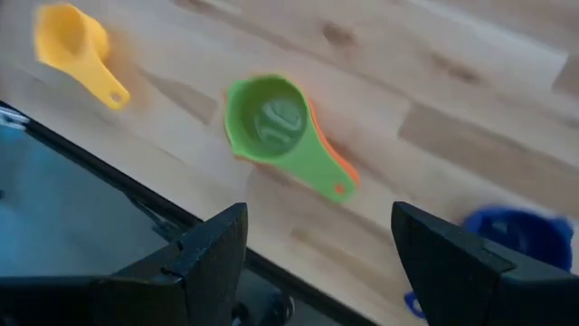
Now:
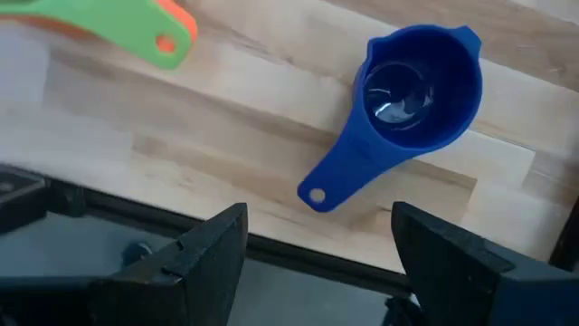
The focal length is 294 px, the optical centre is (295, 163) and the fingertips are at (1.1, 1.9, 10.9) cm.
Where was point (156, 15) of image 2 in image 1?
[339, 174]
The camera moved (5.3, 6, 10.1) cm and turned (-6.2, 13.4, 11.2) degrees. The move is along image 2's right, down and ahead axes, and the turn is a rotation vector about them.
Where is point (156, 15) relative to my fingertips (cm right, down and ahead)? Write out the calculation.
Same point in image 1: (339, 174)
Lens distortion: small
With the camera's turn undone = (339, 174) rotated by (6.2, -13.4, -11.2) degrees = (268, 140)
Disparity in y = 140 − 15 = 125 px
Pixels from centre = 140 − 163 = -23 px
Depth = (focal length × move down − pixels from centre × move ahead) ÷ disparity = (294 × 6 − (-23) × 10.1) ÷ 125 = (1764 − (-232.3)) ÷ 125 = 1996.3 ÷ 125 = 16.0 cm
Right of the camera = (x − centre x) × depth ÷ focal length = (156 − 295) × 16.0 ÷ 294 = -7.6 cm
Down from the camera = (y − centre y) × depth ÷ focal length = (15 − 163) × 16.0 ÷ 294 = -8.1 cm
From the fingertips = (right, down, depth) − fingertips = (-7.6, -8.1, 16.0) − (1.1, 1.9, 10.9) = (-8.7, -10.0, 5.1) cm
Would the fingertips close on that exact spot? no
